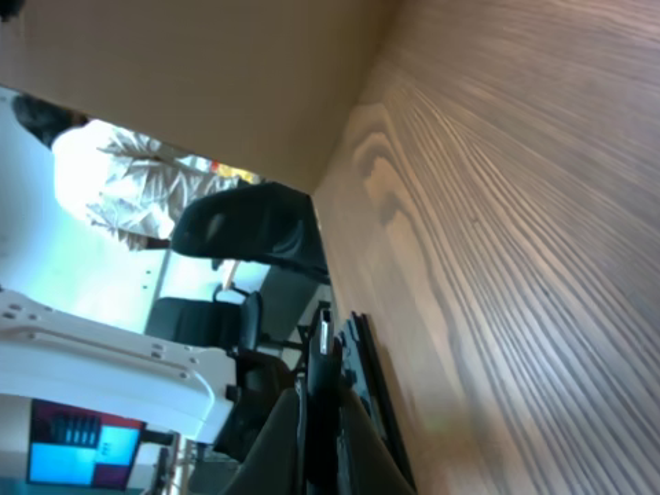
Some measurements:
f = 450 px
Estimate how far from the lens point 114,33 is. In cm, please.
Roughly 66.6 centimeters from the viewpoint.
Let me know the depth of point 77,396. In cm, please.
That's 32.4 centimeters.
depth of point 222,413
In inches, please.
The camera is 13.8 inches from point 222,413.
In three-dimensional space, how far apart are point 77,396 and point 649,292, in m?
Straight line: 0.377 meters.
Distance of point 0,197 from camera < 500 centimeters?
Yes
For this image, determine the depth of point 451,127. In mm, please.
466 millimeters from the camera.
